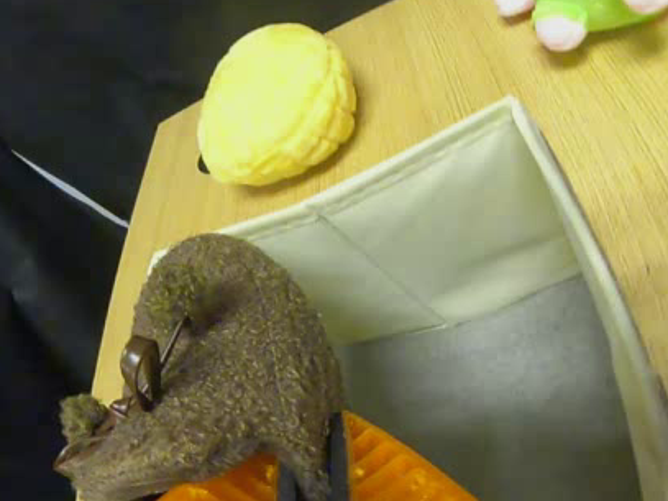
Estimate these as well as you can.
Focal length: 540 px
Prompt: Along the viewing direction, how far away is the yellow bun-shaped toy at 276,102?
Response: 42.4 cm

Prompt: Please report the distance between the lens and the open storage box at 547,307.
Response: 30.0 cm

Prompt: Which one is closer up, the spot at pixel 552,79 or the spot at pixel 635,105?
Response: The spot at pixel 635,105

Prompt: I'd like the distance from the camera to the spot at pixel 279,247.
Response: 24.6 cm

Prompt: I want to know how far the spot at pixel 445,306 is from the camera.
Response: 30.9 cm

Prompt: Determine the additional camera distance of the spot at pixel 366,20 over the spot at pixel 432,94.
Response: 12.6 cm

